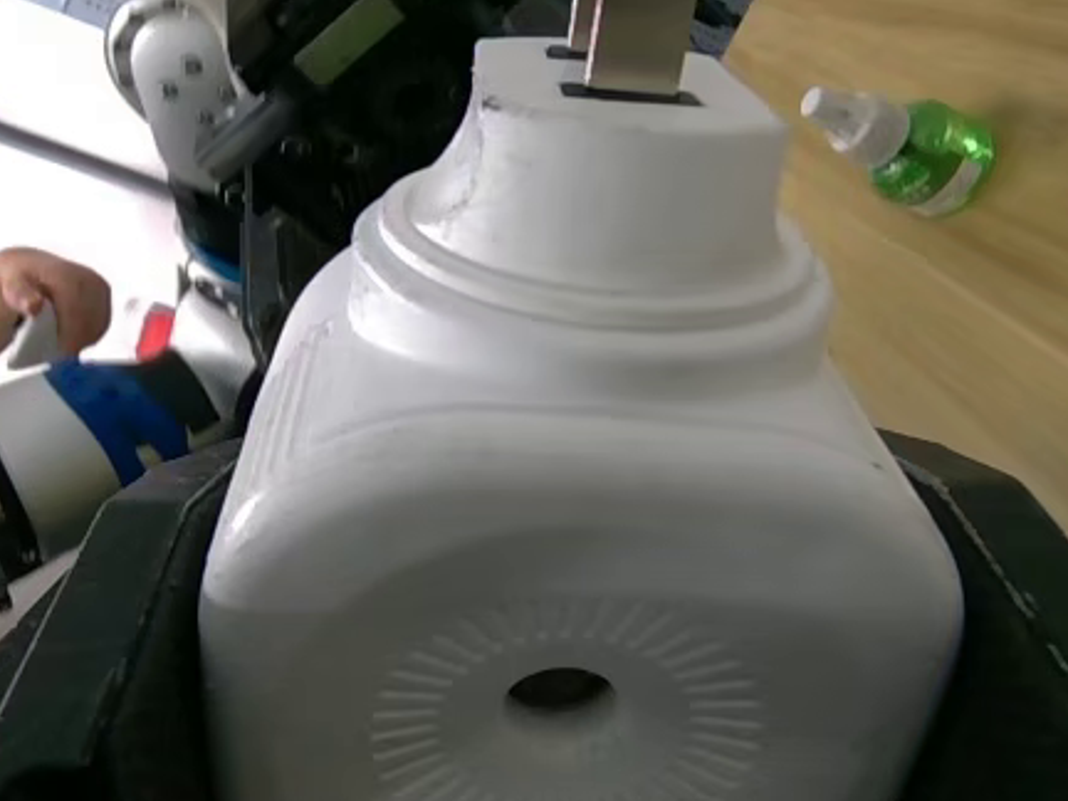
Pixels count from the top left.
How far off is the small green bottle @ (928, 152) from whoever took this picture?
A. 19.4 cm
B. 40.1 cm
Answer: B
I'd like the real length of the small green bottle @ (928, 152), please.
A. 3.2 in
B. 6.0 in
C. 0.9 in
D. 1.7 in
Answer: A
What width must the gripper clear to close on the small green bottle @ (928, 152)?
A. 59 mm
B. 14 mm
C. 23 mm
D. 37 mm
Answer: D
